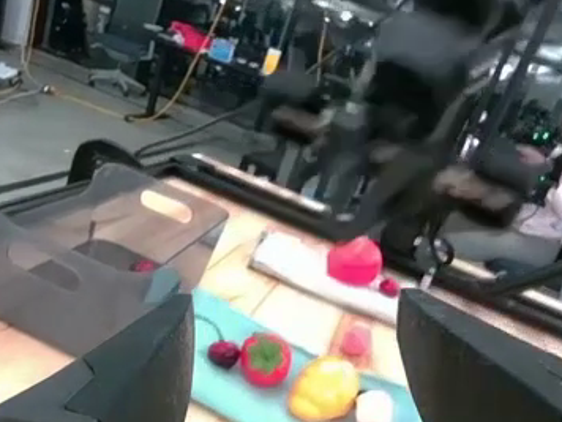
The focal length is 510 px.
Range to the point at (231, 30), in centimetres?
428.2 cm
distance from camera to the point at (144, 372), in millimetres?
70 mm
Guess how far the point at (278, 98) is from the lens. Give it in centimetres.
36.4 cm
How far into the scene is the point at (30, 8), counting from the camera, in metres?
4.323 m
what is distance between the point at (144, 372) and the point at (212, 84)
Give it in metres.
4.516 m
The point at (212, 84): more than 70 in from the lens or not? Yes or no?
Yes
